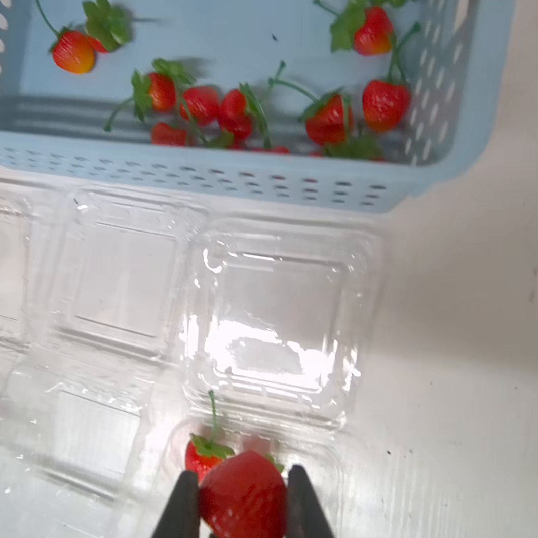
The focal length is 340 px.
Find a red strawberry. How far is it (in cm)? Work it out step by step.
Location: (243, 488)
Endpoints: (215, 535), (284, 485)
Size in pixels = √((284 − 215)² + (535 − 485)²) = 85 px
Real size ≈ 2.0 cm
Distance = focal length × real size / size in pixels = 340 × 2.0 / 85 = 8.0 cm
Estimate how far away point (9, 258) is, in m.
0.253
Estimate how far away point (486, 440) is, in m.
0.189
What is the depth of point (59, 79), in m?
0.248
